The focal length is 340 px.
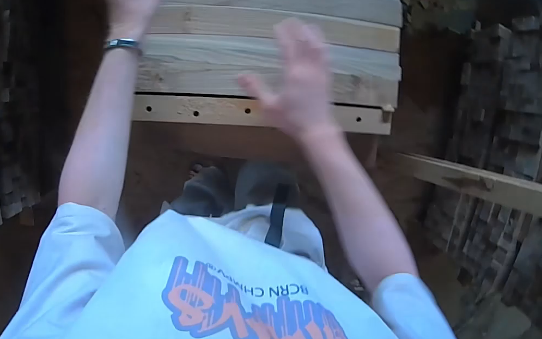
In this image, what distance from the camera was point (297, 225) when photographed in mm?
567

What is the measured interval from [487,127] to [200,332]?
3.927ft

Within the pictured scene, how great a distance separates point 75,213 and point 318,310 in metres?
0.267

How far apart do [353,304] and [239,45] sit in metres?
0.399

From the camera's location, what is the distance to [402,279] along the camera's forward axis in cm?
36.6

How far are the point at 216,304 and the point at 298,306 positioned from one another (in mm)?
91

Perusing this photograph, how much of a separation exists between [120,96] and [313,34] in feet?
0.896

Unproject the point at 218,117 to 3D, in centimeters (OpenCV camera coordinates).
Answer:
(-8.0, -8.0, 50.4)

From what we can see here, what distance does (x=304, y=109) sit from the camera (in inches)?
16.82

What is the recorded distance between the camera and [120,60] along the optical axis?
1.114ft

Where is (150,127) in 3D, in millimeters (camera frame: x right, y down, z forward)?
(-463, -160, 1227)

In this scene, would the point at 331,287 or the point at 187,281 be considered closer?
the point at 187,281

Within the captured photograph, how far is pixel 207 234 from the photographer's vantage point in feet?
1.344

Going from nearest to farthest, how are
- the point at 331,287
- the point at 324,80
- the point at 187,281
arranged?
the point at 187,281
the point at 331,287
the point at 324,80

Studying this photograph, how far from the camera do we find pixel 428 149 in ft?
4.362

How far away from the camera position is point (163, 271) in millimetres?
290

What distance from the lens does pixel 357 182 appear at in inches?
16.64

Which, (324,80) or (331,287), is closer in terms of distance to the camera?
(331,287)

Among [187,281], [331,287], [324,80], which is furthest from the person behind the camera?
[324,80]

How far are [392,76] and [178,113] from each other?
13.88 inches

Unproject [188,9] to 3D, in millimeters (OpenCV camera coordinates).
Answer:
(-122, -245, 461)

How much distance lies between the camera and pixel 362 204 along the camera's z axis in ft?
1.384
